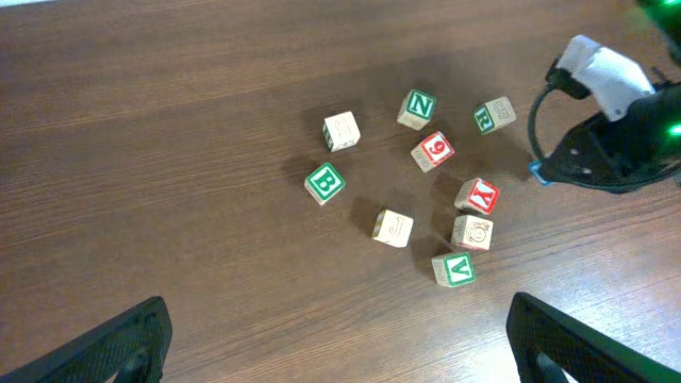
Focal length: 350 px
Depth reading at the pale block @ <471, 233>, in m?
0.365m from the camera.
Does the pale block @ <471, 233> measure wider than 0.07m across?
No
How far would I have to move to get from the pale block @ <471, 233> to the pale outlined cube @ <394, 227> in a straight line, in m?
roughly 0.085m
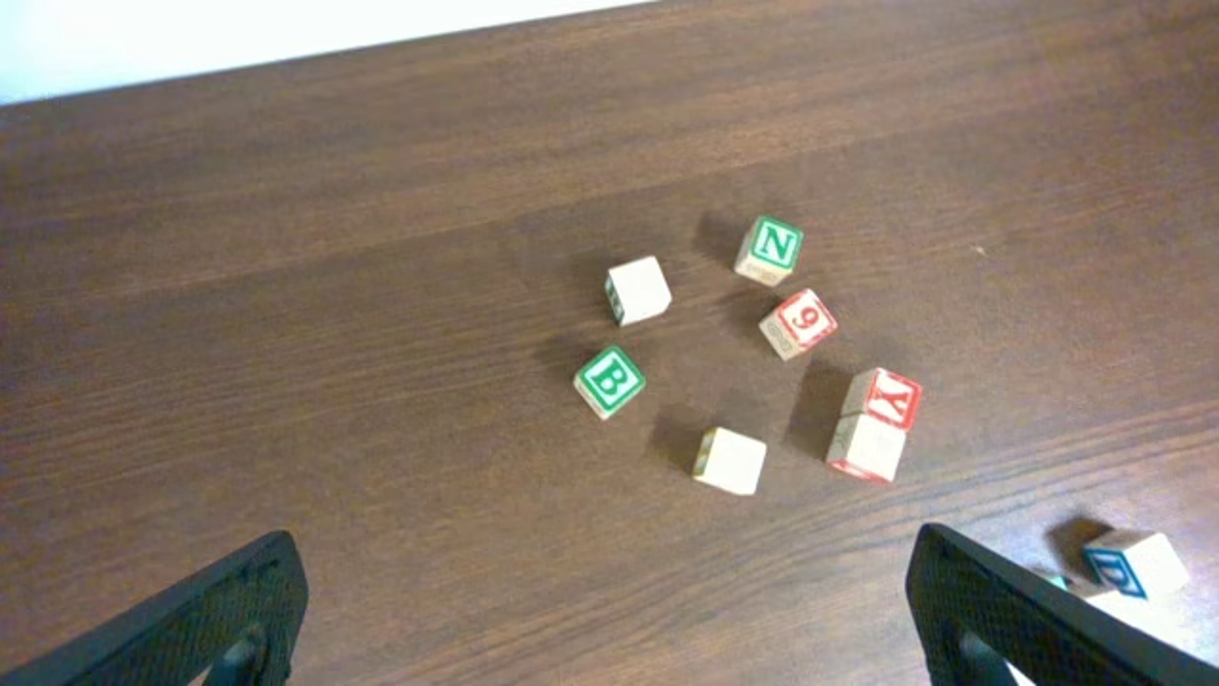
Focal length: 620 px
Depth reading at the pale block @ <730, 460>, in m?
0.358m from the camera.
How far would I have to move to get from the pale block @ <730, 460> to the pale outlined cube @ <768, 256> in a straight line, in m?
roughly 0.132m
